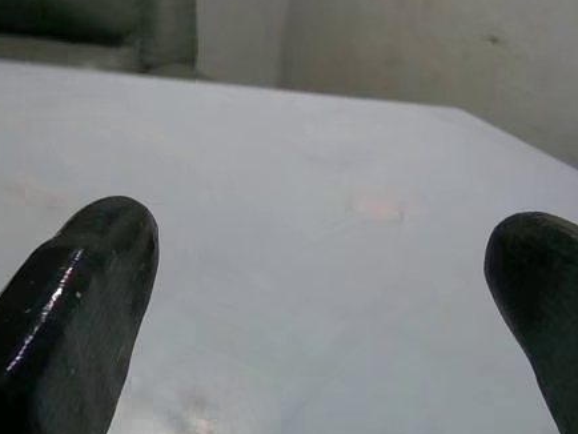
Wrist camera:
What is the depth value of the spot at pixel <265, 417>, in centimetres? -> 25.3 centimetres
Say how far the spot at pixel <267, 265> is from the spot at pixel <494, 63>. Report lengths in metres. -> 0.779 metres
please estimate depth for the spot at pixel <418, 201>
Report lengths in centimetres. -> 51.7 centimetres
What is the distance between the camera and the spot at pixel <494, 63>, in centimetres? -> 96.2 centimetres
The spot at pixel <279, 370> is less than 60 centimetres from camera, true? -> Yes
